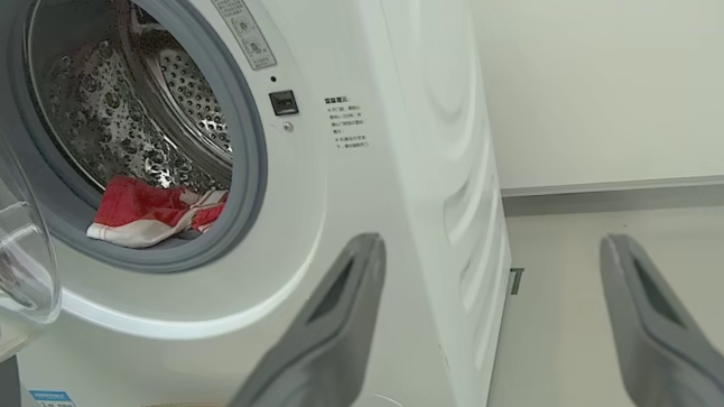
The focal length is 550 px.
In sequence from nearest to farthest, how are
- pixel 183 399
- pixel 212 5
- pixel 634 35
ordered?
pixel 212 5, pixel 183 399, pixel 634 35

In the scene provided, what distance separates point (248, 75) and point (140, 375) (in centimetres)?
42.8

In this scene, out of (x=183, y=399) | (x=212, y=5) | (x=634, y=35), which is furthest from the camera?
(x=634, y=35)

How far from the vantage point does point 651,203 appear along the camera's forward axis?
118.0 cm

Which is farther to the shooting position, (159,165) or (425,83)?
(159,165)

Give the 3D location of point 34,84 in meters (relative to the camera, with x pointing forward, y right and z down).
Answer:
(0.713, -0.364, -0.132)

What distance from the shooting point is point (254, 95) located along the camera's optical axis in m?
0.534

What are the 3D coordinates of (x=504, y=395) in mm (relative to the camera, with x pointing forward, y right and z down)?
(776, 206, 279)

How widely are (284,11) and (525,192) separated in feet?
2.737

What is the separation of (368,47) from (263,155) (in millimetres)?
158

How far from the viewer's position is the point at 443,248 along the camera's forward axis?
1.933ft

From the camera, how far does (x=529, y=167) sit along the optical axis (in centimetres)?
115.3

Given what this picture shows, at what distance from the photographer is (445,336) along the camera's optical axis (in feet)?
1.934

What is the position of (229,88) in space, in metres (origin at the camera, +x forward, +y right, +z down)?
(0.534, -0.114, -0.102)

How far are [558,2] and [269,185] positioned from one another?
0.693m

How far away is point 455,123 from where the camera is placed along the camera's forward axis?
2.304 ft

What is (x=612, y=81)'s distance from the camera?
1.013 m

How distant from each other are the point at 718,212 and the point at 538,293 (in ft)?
1.547

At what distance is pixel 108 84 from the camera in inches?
31.11

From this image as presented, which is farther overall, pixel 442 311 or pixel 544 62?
pixel 544 62

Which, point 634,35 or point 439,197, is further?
point 634,35

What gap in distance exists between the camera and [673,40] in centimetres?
94.3

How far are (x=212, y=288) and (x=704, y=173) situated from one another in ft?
3.127
